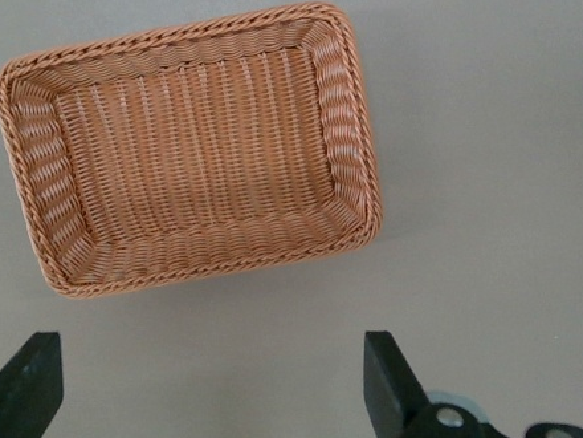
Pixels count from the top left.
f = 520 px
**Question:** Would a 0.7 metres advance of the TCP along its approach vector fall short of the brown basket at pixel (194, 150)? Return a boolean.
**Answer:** false

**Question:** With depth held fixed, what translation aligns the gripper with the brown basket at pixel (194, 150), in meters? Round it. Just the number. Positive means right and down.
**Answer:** (-0.05, -0.03)

